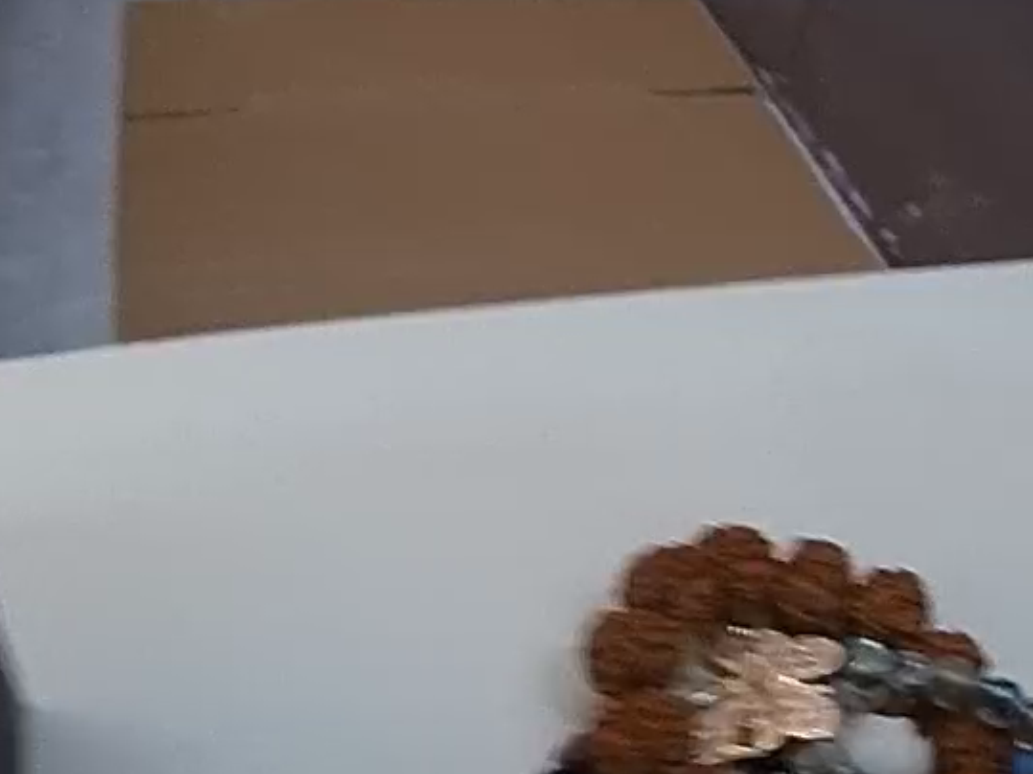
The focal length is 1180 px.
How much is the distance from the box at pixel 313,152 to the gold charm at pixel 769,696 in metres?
~0.927 m
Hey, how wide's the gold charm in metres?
~0.026 m
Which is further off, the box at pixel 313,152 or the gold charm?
the box
